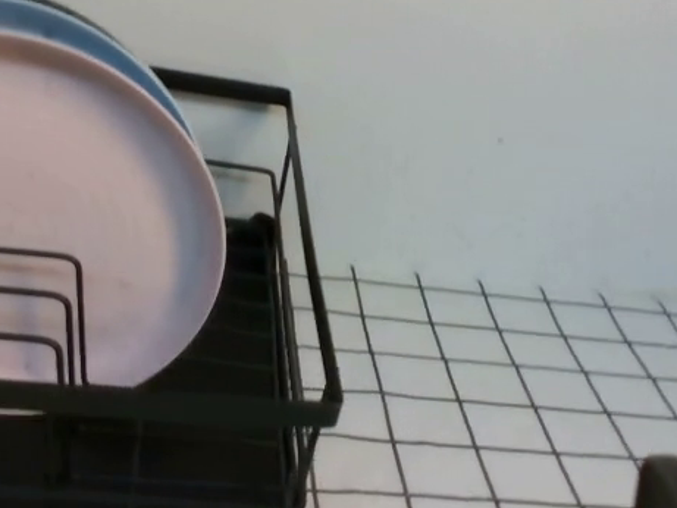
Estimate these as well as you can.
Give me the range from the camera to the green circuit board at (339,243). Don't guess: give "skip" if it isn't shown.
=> skip
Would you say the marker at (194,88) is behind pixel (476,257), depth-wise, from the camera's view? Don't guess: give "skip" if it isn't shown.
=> skip
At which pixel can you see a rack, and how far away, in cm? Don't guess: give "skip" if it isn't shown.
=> (172,408), 27.9 cm
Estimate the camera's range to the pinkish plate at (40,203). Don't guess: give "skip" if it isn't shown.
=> 39.6 cm
